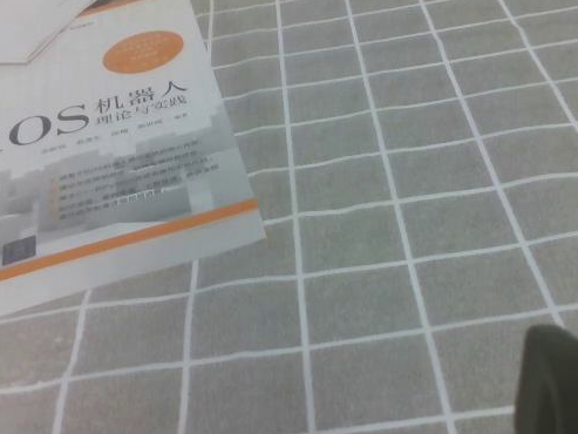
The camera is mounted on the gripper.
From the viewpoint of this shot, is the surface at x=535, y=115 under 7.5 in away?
no
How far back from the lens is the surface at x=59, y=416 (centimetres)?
That's 26.4 cm.
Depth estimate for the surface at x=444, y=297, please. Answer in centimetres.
27.3 cm.
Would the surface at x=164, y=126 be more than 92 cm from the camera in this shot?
no
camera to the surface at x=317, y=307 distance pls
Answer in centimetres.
Around 28.1 cm.
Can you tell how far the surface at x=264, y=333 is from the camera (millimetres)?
Depth: 276 mm.
